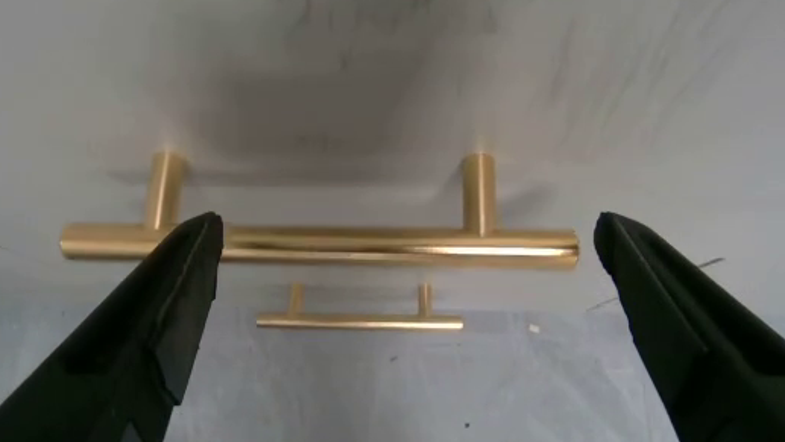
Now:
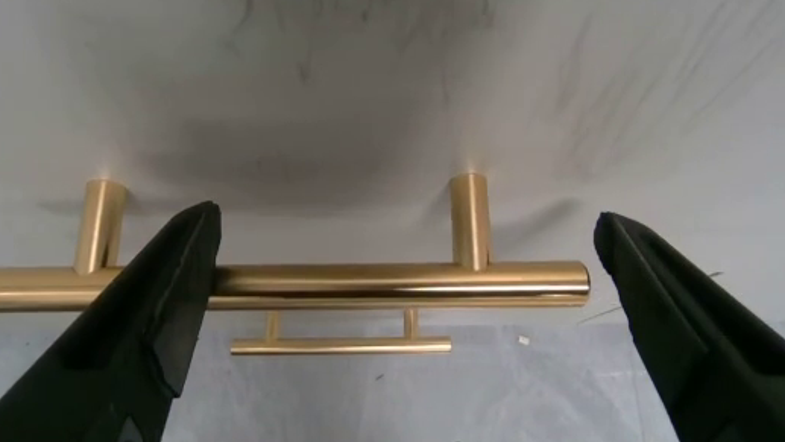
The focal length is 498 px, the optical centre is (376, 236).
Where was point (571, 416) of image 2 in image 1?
[578, 403]
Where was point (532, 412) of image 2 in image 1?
[540, 397]
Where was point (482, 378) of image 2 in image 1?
[492, 364]
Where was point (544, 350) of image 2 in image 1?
[553, 338]
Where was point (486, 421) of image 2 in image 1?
[495, 405]
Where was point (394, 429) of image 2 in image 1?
[406, 409]
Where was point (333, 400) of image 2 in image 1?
[348, 379]
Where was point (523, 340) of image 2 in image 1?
[533, 329]
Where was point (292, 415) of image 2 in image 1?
[309, 392]
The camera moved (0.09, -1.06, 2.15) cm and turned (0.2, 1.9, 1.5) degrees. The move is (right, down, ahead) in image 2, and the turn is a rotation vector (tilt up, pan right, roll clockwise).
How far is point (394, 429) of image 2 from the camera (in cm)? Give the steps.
Same point in image 1: (406, 409)
Lens distortion: small
Corrected for the turn = (406, 409) rotated by (-0.2, -1.9, -1.5) degrees = (394, 410)
Shift in y = 410 - 429 = -19 px
Pixels from centre = 410 - 236 = 174 px
Depth = (focal length × move down - pixels from centre × move ahead) / shift = (498 × (-1.06) - 174 × 2.15) / (-19) = (-527.88 - 374.1) / (-19) = -901.98 / (-19) = 47.5 cm
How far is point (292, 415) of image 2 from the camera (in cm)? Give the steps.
Same point in image 1: (309, 392)
Lens distortion: small
Corrected for the turn = (309, 392) rotated by (-0.2, -1.9, -1.5) degrees = (296, 397)
Shift in y = 397 - 415 = -18 px
Pixels from centre = 397 - 236 = 161 px
Depth = (focal length × move down - pixels from centre × move ahead) / shift = (498 × (-1.06) - 161 × 2.15) / (-18) = (-527.88 - 346.15) / (-18) = -874.03 / (-18) = 48.6 cm
